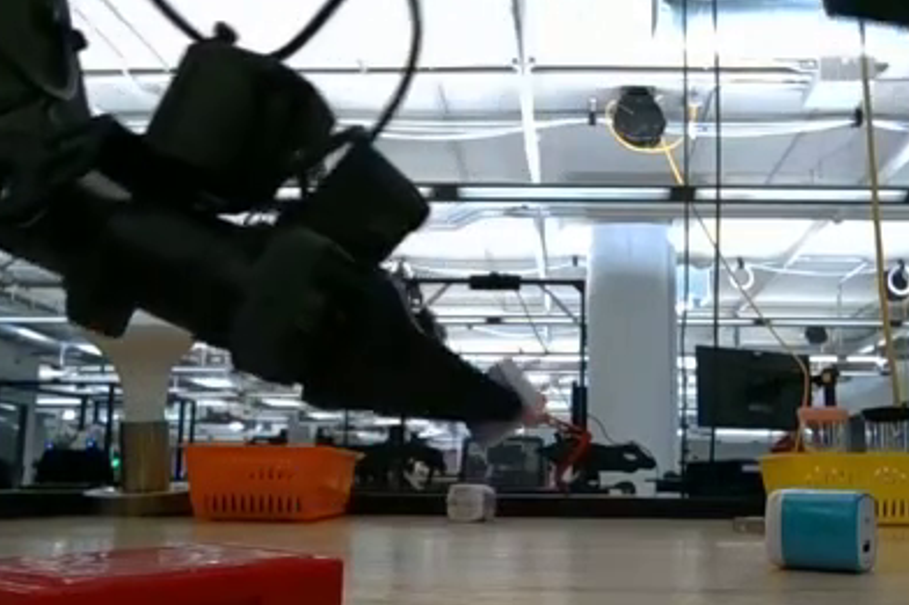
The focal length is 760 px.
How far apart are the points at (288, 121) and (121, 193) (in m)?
0.101
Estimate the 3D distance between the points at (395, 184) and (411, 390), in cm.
9.4
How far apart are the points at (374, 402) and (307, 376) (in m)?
0.050
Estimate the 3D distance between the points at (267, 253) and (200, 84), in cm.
14.6
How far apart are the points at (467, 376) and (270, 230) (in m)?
0.100
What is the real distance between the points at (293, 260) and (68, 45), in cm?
25.0
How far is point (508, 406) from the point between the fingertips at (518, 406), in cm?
1.8
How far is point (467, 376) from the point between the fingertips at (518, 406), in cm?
3.3
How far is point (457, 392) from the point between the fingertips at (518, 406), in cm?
3.4
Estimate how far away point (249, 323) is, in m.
0.264
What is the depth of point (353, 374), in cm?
31.6
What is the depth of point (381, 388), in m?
0.319
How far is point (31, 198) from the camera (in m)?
0.335
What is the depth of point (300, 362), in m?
0.335
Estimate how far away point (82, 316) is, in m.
0.350
